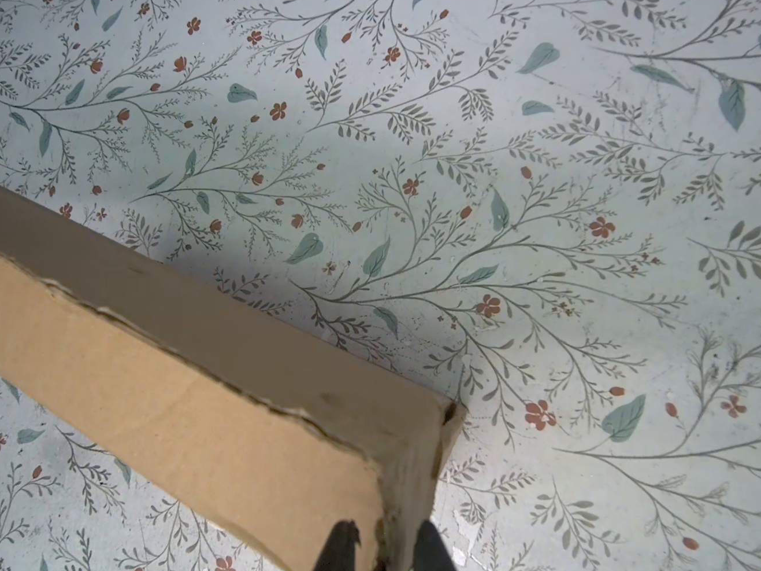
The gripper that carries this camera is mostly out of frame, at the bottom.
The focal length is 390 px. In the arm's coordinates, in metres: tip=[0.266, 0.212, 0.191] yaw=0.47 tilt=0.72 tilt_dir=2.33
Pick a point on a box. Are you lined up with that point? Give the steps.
Box: at (120, 354)
Where the gripper would land if it went straight down: (396, 521)
Error right in the image ~ -0.103 m
Error up in the image ~ 0.050 m
Image right, in the arm's axes = (cos(yaw), sin(yaw)) = (cos(0.47), sin(0.47)) = (0.892, 0.453)
Image up, in the arm's axes = (-sin(yaw), cos(yaw)) = (-0.453, 0.892)
Move = error right * image right + error up * image up = -0.103 * (0.892, 0.453) + 0.050 * (-0.453, 0.892) = (-0.115, -0.002) m
Goal = tip + move = (0.266, 0.212) + (-0.115, -0.002) = (0.151, 0.210) m
Distance to move = sqrt((-0.115)**2 + (-0.002)**2) = 0.115 m
Lined up (within 0.02 m)? 0.115 >= 0.02, so no
